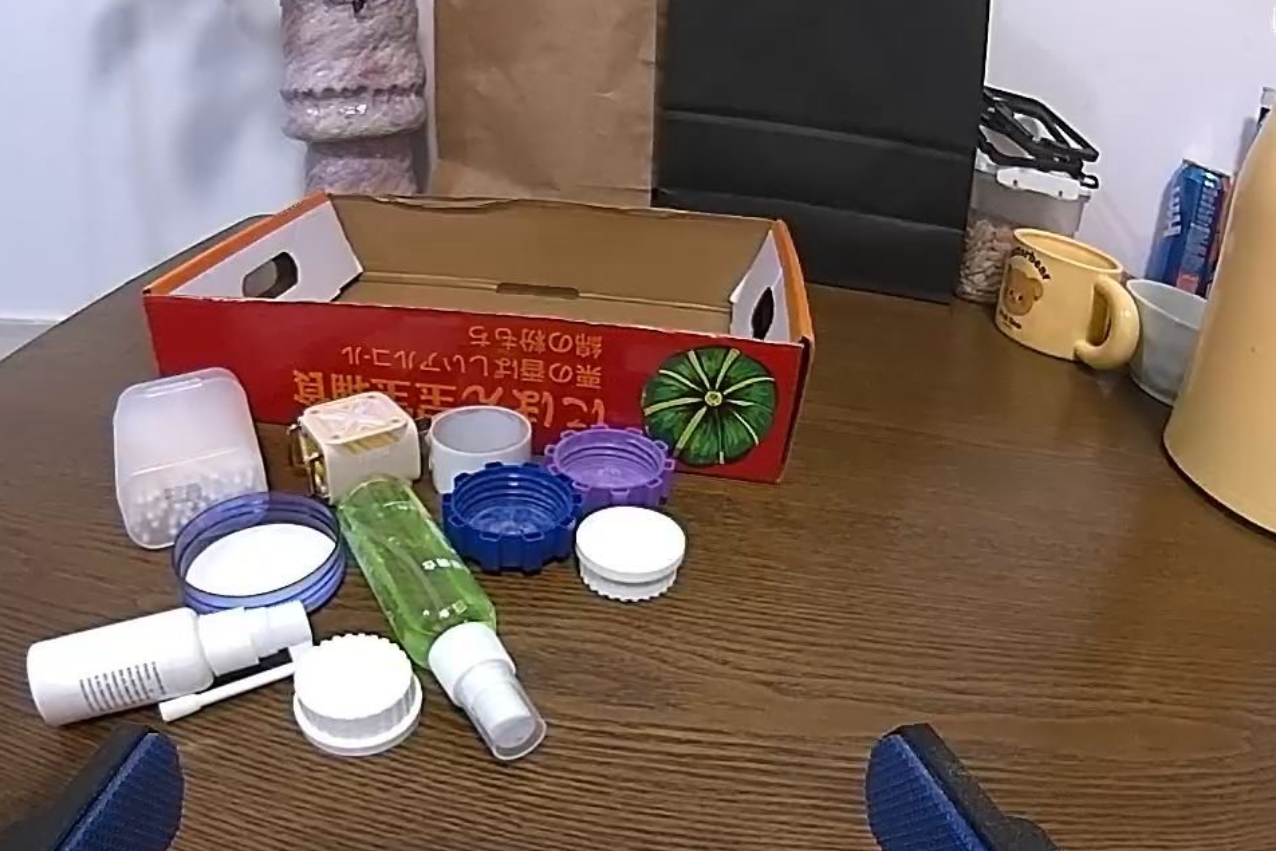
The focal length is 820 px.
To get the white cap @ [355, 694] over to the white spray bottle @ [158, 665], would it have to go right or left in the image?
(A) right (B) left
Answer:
(B) left
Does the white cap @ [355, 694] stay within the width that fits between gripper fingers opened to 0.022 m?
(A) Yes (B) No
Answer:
(B) No
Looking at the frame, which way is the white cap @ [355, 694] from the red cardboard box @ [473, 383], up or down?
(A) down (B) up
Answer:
(A) down
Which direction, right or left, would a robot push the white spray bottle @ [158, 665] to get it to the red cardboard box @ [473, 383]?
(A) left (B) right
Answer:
(B) right
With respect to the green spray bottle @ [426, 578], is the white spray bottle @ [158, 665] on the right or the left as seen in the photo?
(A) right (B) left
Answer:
(B) left
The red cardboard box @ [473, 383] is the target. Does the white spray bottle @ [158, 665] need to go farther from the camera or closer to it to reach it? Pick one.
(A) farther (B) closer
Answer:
(A) farther
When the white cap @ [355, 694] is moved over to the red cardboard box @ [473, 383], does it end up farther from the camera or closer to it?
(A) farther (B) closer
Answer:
(A) farther
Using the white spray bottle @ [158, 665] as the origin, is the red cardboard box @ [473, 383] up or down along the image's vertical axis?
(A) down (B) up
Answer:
(B) up
